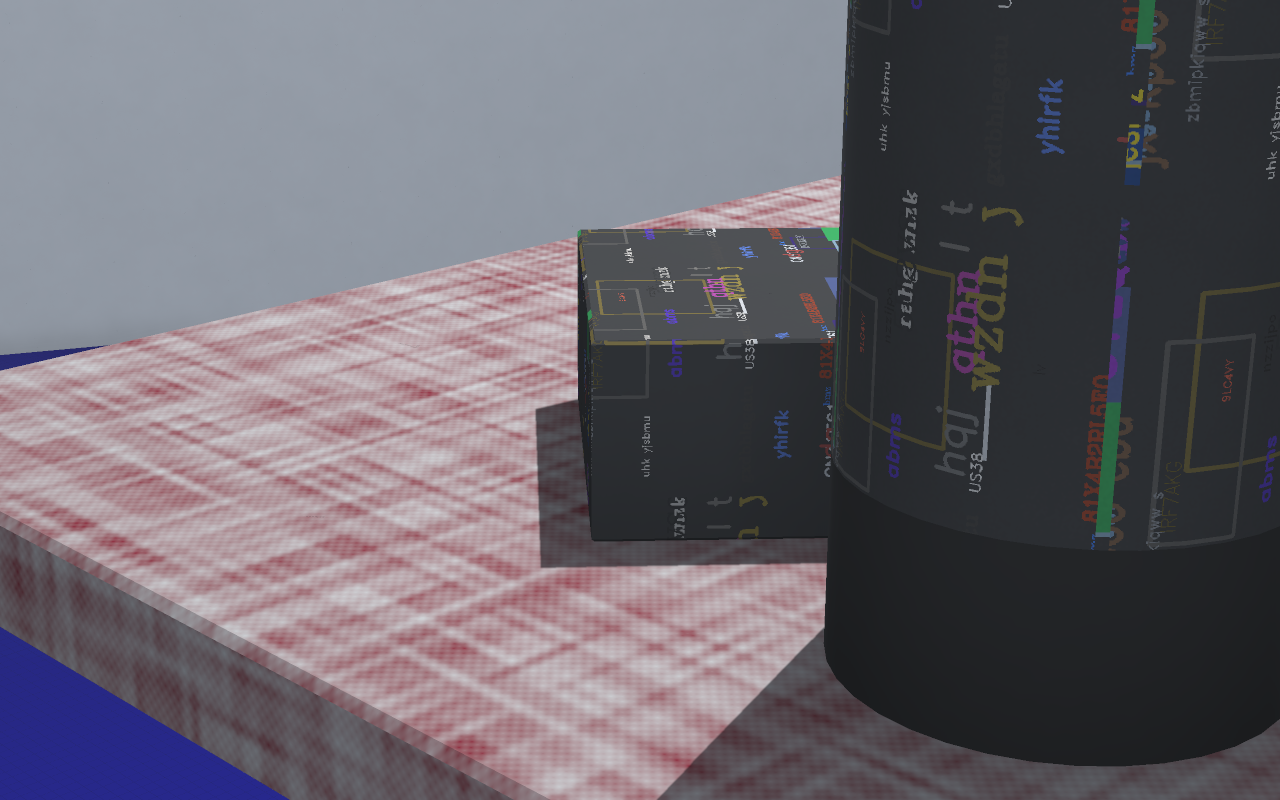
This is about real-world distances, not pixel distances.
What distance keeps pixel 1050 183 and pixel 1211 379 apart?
0.042 metres

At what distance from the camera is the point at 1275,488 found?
1.155 ft

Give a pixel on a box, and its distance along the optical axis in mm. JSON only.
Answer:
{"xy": [707, 381], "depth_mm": 441}

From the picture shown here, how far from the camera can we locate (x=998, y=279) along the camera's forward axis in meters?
0.337

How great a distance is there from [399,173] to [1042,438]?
249.8 cm

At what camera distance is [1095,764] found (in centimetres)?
35.8

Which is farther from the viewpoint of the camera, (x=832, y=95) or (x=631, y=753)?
(x=832, y=95)

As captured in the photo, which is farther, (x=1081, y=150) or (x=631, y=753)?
(x=631, y=753)

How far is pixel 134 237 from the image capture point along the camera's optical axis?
2695mm

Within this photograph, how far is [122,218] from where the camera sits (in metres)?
2.683

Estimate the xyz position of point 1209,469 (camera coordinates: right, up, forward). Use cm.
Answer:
(9.3, -1.1, 34.3)

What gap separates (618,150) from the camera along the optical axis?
2.886 m

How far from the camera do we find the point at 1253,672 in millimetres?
363

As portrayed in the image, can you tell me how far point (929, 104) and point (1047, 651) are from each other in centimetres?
9.4

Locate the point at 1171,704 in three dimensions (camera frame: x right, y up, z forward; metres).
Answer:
(0.090, -0.052, 0.356)

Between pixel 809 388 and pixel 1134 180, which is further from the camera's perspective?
pixel 809 388

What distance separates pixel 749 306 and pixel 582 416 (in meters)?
0.062

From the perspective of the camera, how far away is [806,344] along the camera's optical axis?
1.441ft
